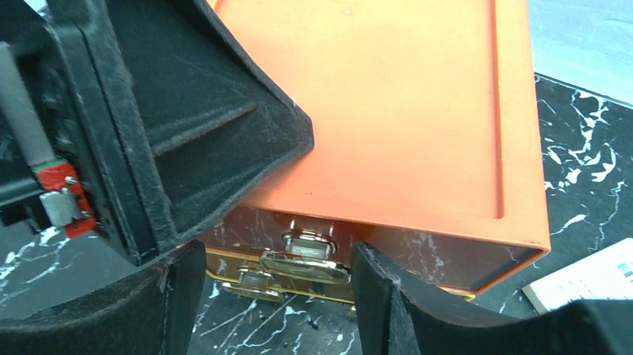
Q1. How far are the gripper fingertips from the gold latch located at <303, 265> in inches? Answer in a sentence.
A1. The separation between the fingertips and the gold latch located at <303, 265> measures 0.5 in.

